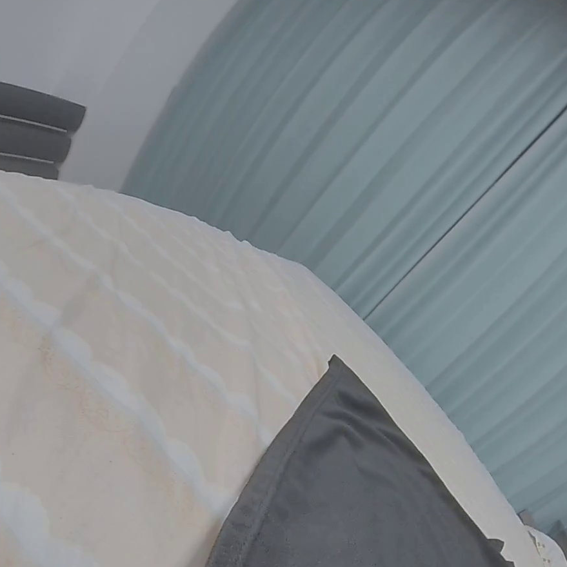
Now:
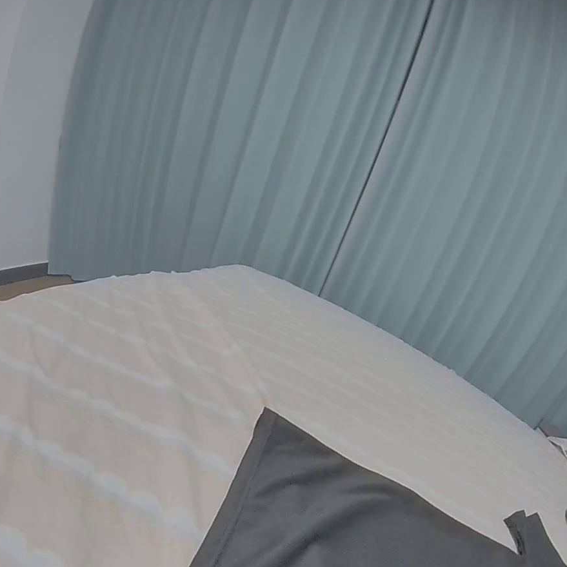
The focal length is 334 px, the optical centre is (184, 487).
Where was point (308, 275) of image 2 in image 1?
[360, 298]
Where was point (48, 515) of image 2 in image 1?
[119, 343]
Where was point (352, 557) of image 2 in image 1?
[380, 508]
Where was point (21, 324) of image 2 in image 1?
[112, 208]
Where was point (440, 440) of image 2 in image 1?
[447, 471]
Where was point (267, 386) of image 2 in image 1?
[321, 352]
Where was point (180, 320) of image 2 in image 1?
[251, 273]
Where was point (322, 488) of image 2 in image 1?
[360, 444]
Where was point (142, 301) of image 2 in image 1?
[219, 246]
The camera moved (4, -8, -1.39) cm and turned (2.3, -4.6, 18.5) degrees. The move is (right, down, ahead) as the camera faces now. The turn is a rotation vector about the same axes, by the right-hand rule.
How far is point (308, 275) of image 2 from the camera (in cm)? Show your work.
Match in image 1: (360, 298)
Lens distortion: too large to triangulate
Depth ~ 131.5 cm
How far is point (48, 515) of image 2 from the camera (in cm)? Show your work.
Match in image 1: (119, 343)
Lens distortion: too large to triangulate
Depth ~ 20.3 cm
